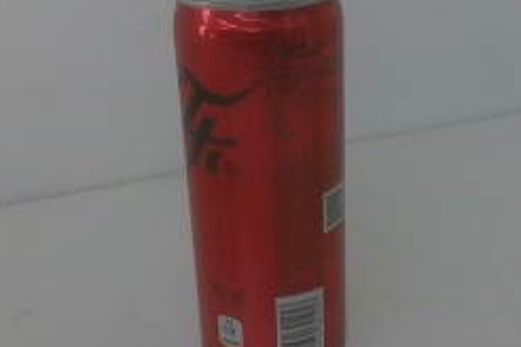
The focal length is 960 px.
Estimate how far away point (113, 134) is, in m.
0.52
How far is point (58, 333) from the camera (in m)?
0.40
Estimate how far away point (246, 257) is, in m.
0.32
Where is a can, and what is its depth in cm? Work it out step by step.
Pixel: (261, 180)
Edge pixels: (187, 181), (343, 179)
Size in the image = √((343 - 187)² + (181 - 179)²) = 156 px
True size ≈ 5.3 cm
Depth = focal length × true size / size in the image = 960 × 5.3 / 156 = 32.6 cm
